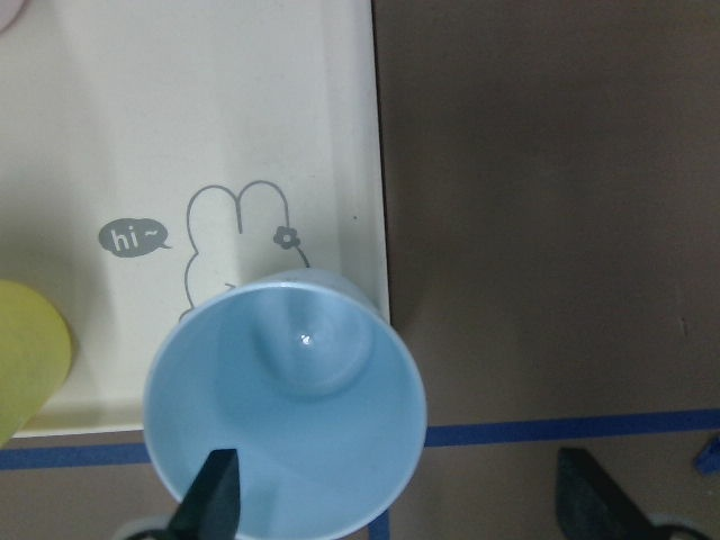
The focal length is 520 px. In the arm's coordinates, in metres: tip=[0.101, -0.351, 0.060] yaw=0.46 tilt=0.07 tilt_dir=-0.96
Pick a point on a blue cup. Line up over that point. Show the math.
Blue cup: at (286, 370)
Spot straight below the gripper: (403, 458)
Gap right in the picture ≈ -0.043 m
Gap up in the picture ≈ 0.008 m
Picture right, in the arm's axes = (cos(yaw), sin(yaw)) = (cos(0.46), sin(0.46)) = (0.896, 0.444)
Picture up, in the arm's axes = (-sin(yaw), cos(yaw)) = (-0.444, 0.896)
Move = gap right · picture right + gap up · picture up = -0.043 · (0.896, 0.444) + 0.008 · (-0.444, 0.896) = (-0.042, -0.012) m
Goal = tip + move = (0.101, -0.351) + (-0.042, -0.012) = (0.059, -0.363) m
Length of the move = √((-0.042)² + (-0.012)²) = 0.044 m
Lined up to begin with (within 0.02 m)? 0.044 ≥ 0.02, so no
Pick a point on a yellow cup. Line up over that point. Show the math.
Yellow cup: at (36, 349)
Spot straight below the gripper: (403, 458)
Gap right in the picture ≈ -0.136 m
Gap up in the picture ≈ 0.023 m
Picture right, in the arm's axes = (cos(yaw), sin(yaw)) = (cos(0.46), sin(0.46)) = (0.896, 0.444)
Picture up, in the arm's axes = (-sin(yaw), cos(yaw)) = (-0.444, 0.896)
Move = gap right · picture right + gap up · picture up = -0.136 · (0.896, 0.444) + 0.023 · (-0.444, 0.896) = (-0.132, -0.040) m
Goal = tip + move = (0.101, -0.351) + (-0.132, -0.040) = (-0.031, -0.391) m
Length of the move = √((-0.132)² + (-0.040)²) = 0.138 m
Lined up to begin with (within 0.02 m)? 0.138 ≥ 0.02, so no
